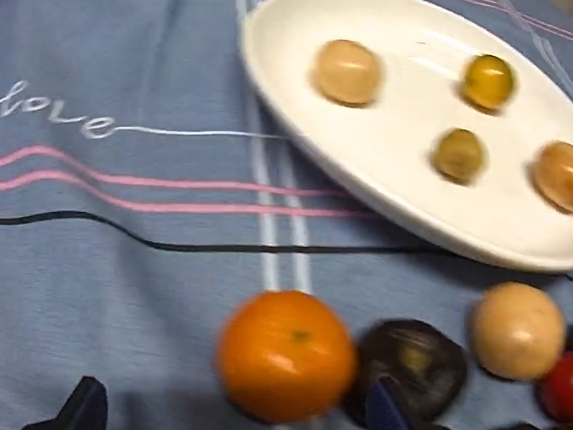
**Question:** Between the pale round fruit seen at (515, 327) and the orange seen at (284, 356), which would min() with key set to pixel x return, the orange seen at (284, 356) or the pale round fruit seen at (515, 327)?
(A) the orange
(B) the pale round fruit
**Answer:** (A)

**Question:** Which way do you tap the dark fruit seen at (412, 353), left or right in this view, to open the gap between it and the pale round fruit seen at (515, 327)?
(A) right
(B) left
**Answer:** (B)

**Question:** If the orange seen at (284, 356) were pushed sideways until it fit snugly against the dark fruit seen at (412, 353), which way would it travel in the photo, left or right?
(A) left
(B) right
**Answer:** (B)

